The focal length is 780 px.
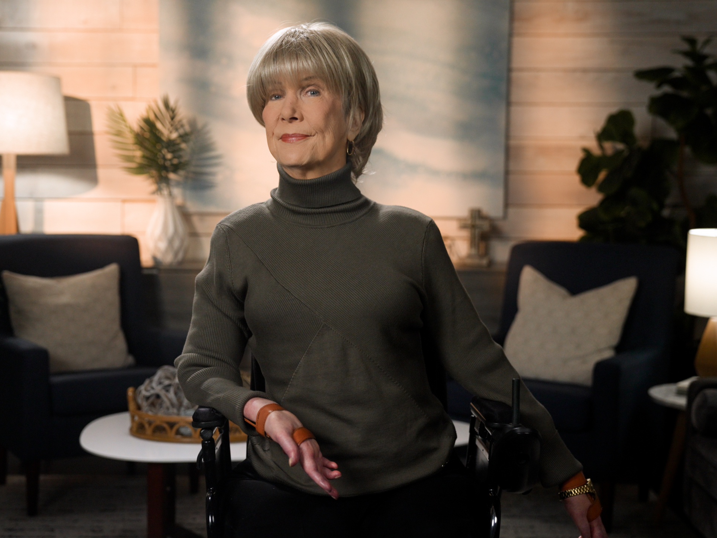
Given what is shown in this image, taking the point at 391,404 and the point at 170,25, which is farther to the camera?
the point at 170,25

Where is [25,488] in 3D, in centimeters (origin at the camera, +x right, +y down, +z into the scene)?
(-116, 77, 265)

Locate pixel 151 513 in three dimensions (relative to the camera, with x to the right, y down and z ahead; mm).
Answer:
(-573, 679, 2127)

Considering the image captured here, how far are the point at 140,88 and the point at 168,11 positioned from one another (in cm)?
37

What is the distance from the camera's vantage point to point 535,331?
9.44 ft

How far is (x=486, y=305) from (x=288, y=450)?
8.25 ft

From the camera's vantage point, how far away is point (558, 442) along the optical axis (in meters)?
1.15

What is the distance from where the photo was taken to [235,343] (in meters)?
1.16

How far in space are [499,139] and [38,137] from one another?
6.53 ft

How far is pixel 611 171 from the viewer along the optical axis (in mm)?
3260

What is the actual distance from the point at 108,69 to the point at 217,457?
271 cm

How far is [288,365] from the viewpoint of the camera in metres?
1.11

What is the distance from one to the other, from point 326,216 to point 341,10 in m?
2.60

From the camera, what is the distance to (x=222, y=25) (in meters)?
3.50

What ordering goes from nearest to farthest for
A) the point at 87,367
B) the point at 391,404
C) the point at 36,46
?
the point at 391,404 → the point at 87,367 → the point at 36,46

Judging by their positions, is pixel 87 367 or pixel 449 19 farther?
pixel 449 19

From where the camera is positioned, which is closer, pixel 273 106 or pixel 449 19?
pixel 273 106

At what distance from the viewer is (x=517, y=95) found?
11.7 feet

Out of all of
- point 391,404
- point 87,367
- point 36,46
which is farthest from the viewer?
point 36,46

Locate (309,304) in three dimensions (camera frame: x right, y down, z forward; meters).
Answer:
(-0.07, 0.05, 1.10)

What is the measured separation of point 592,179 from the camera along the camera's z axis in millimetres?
3311

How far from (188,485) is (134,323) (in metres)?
0.69

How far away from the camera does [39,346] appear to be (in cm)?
253
